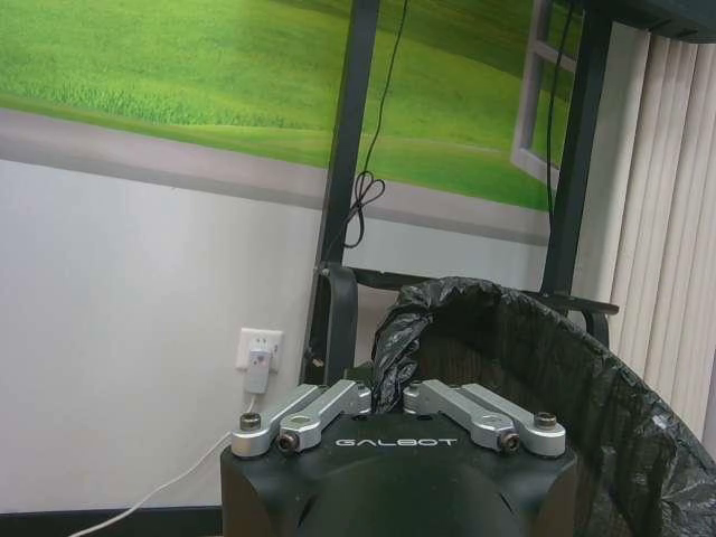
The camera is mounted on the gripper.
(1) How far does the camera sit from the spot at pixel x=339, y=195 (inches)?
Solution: Approx. 30.2in.
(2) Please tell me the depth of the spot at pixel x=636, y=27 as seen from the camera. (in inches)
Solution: Approx. 34.8in.
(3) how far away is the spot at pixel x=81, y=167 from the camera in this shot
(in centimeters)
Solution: Approx. 77.1cm.
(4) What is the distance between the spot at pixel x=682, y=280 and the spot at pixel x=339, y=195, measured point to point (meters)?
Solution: Approx. 0.829m.
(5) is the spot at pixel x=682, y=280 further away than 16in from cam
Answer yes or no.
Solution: Yes.
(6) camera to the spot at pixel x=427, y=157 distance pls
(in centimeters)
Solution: Approx. 95.7cm.
